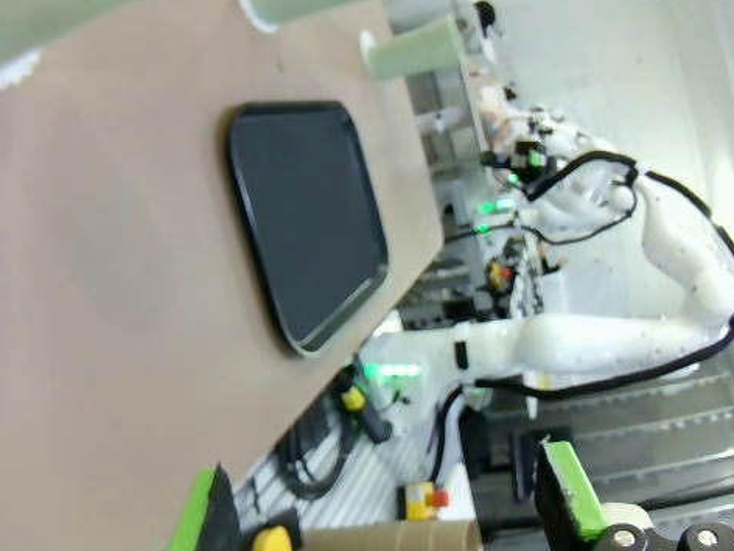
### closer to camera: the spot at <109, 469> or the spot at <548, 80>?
the spot at <109, 469>

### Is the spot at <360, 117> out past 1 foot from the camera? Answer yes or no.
yes

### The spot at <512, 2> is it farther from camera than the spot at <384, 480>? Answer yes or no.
yes

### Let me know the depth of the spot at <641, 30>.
12.7 feet

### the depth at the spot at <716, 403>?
13.3 feet

